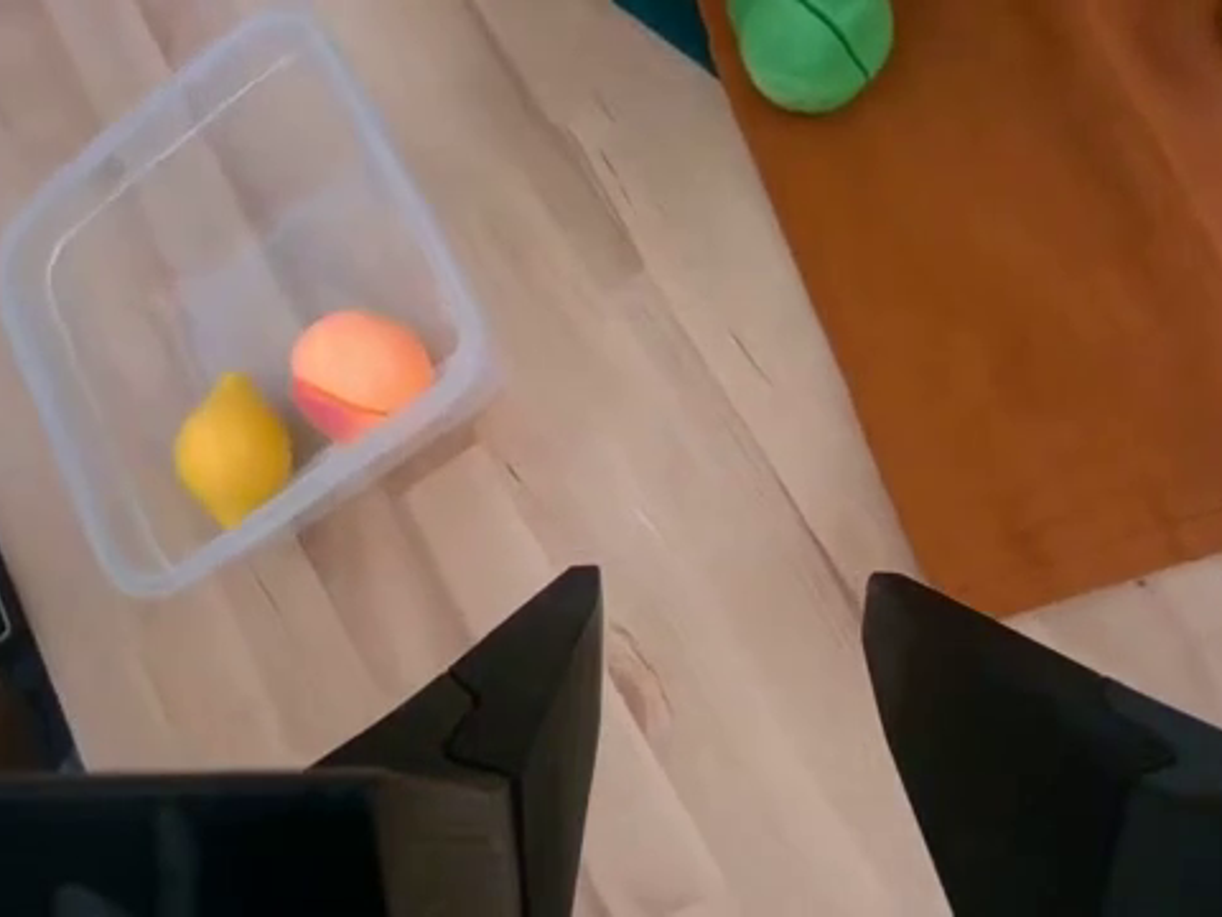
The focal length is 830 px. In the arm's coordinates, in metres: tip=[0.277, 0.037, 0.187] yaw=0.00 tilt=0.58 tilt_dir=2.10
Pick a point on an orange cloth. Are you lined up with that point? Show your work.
Orange cloth: at (1121, 217)
Where the gripper would land: (843, 587)
Offset right in the image ~ 0.094 m
Offset up in the image ~ 0.120 m
Image right, in the arm's axes = (cos(yaw), sin(yaw)) = (cos(0.00), sin(0.00)) = (1.000, 0.000)
Image up, in the arm's axes = (-sin(yaw), cos(yaw)) = (0.000, 1.000)
Move = offset right * image right + offset up * image up = 0.094 * (1.000, 0.000) + 0.120 * (0.000, 1.000) = (0.094, 0.120) m
Target = tip + move = (0.277, 0.037) + (0.094, 0.120) = (0.371, 0.157) m
Distance to move = sqrt(0.094**2 + 0.120**2) = 0.152 m
Lined up (within 0.02 m)? 0.152 >= 0.02, so no
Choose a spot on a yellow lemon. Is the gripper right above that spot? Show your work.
Yellow lemon: at (232, 444)
Where the gripper would land: (843, 587)
Offset right in the image ~ -0.225 m
Offset up in the image ~ 0.054 m
Image right, in the arm's axes = (cos(yaw), sin(yaw)) = (cos(0.00), sin(0.00)) = (1.000, 0.000)
Image up, in the arm's axes = (-sin(yaw), cos(yaw)) = (0.000, 1.000)
Move = offset right * image right + offset up * image up = -0.225 * (1.000, 0.000) + 0.054 * (0.000, 1.000) = (-0.225, 0.054) m
Target = tip + move = (0.277, 0.037) + (-0.225, 0.054) = (0.052, 0.091) m
Distance to move = sqrt((-0.225)**2 + 0.054**2) = 0.231 m
Lined up (within 0.02 m)? 0.231 >= 0.02, so no
